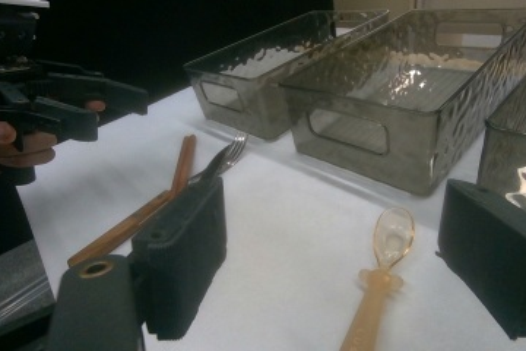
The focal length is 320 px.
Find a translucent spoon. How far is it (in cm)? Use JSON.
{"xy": [393, 237], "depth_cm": 23.0}
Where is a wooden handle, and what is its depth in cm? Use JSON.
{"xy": [113, 237], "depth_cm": 26.7}
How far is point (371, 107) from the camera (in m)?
0.23
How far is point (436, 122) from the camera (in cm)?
21.2
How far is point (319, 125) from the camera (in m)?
0.29
